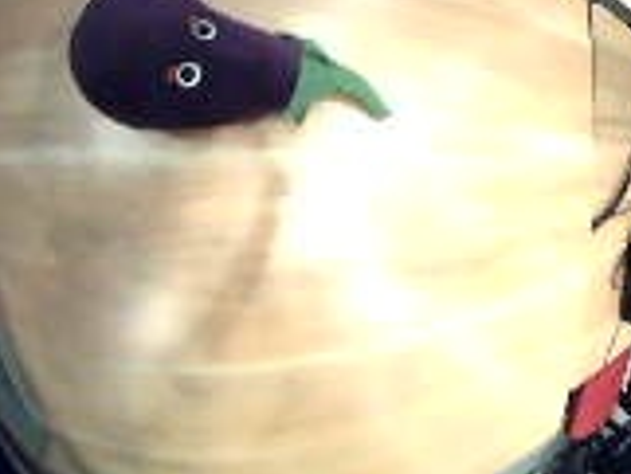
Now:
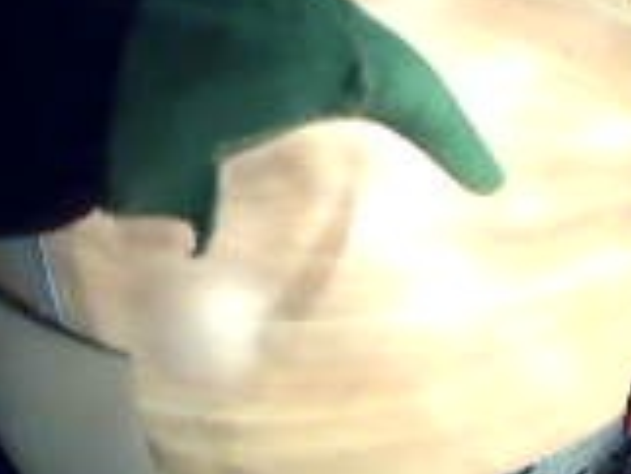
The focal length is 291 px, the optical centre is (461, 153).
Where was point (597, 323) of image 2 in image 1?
[527, 349]
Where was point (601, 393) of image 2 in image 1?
[538, 417]
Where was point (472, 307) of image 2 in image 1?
[387, 345]
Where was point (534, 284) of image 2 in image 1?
[457, 317]
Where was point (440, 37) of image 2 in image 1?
[353, 43]
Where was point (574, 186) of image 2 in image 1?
[500, 211]
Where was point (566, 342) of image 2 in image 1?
[494, 371]
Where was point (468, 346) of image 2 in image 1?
[386, 384]
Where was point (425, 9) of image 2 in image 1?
[338, 10]
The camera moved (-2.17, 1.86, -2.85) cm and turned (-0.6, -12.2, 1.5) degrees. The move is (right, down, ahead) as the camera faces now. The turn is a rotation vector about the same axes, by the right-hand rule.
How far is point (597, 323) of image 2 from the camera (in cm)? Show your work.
In image 1: (527, 349)
Lens distortion: too large to triangulate
Estimated depth ≈ 32.4 cm
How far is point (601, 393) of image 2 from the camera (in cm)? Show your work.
In image 1: (538, 417)
Lens distortion: too large to triangulate
Estimated depth ≈ 33.6 cm
